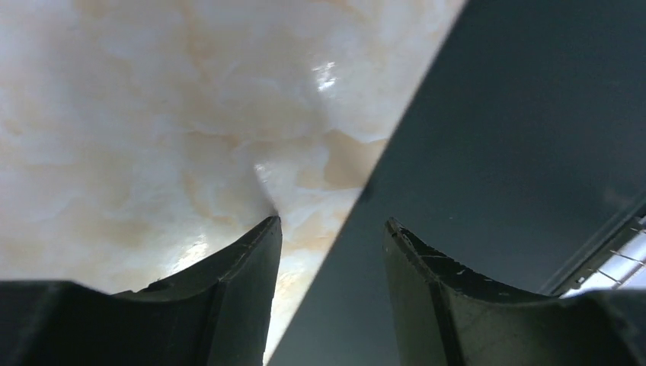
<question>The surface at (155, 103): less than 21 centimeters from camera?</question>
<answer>Yes.</answer>
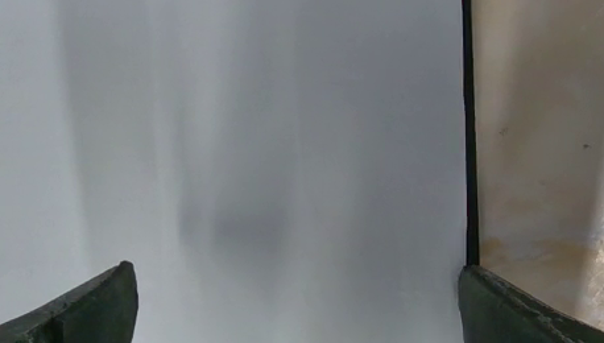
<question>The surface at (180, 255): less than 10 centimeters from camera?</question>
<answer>No.</answer>
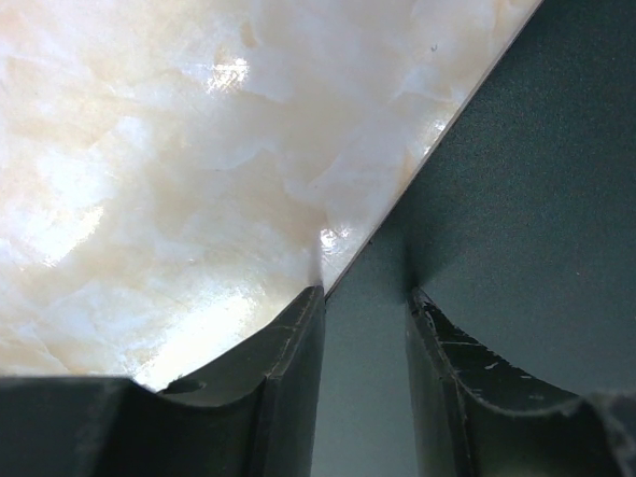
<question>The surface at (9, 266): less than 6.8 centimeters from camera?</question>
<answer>No.</answer>
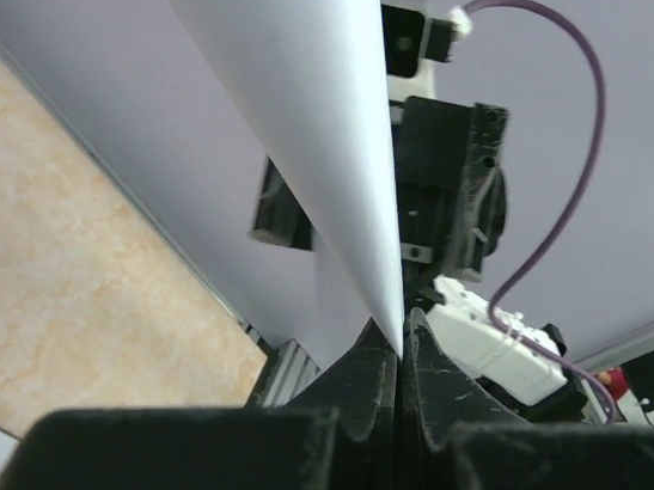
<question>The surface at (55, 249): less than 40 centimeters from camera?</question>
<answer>No.</answer>
